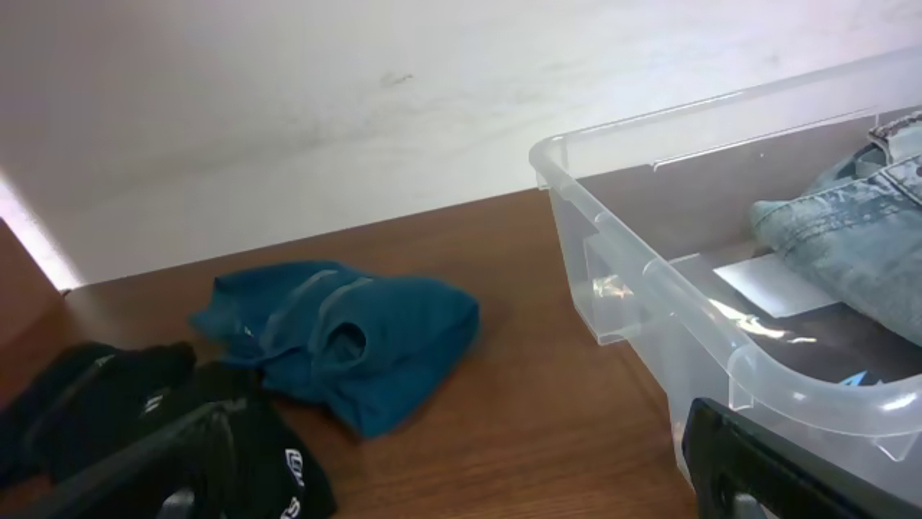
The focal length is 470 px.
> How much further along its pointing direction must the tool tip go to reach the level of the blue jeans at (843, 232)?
It's 22.2 cm.
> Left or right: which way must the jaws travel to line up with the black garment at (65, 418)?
The black garment at (65, 418)? left.
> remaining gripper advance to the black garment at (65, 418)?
19.1 cm along the approach axis.
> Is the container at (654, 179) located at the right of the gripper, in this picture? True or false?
true
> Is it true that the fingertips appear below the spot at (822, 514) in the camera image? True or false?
False.
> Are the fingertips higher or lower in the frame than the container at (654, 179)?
In the frame, the fingertips appear lower than the container at (654, 179).
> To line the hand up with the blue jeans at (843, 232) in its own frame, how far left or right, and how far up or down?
It's 25.9 cm to the right and 4.9 cm down in the gripper's frame.
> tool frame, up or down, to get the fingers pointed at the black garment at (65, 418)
Move down.
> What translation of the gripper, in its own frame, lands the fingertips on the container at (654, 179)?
In the end effector's own frame, reaching the container at (654, 179) takes a move of 15.1 cm to the right, 3.2 cm down and 28.9 cm forward.
